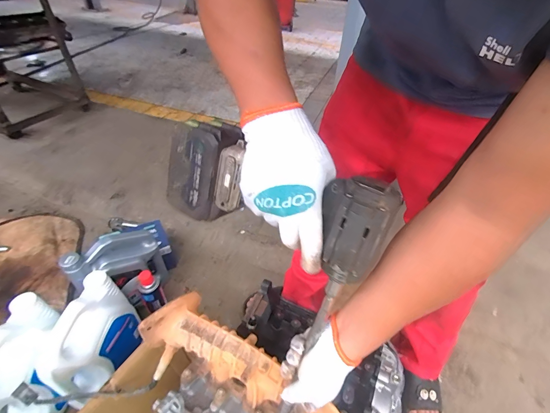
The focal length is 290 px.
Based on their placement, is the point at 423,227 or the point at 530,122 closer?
the point at 530,122

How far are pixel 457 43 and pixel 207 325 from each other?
0.528m

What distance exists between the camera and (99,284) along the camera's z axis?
739 millimetres

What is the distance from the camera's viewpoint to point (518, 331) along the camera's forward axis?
35.85 inches

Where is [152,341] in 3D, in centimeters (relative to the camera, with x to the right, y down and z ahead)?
(-21.7, 24.1, 53.9)

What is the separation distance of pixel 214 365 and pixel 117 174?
124.2cm

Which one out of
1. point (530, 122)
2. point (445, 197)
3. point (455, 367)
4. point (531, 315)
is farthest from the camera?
point (531, 315)

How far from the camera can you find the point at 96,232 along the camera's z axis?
1244 mm

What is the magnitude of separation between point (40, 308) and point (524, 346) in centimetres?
135.9

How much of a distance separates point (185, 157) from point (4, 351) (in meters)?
0.654

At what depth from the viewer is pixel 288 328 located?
0.684m

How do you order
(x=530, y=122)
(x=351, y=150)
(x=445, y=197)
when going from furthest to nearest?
1. (x=351, y=150)
2. (x=445, y=197)
3. (x=530, y=122)

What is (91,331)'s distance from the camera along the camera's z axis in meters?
0.708

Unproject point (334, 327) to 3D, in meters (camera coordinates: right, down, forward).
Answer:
(0.079, 0.159, 0.381)

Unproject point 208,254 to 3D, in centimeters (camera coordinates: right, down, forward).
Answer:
(-25.4, 18.6, 115.2)

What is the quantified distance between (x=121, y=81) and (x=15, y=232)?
5.001 ft

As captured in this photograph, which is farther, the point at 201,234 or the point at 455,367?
the point at 201,234

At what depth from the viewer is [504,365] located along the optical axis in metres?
0.850

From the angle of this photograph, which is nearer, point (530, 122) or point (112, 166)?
point (530, 122)

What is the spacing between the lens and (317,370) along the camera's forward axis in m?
0.384

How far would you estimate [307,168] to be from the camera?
0.309m

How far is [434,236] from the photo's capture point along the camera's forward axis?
283 millimetres

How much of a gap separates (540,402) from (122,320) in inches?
45.93
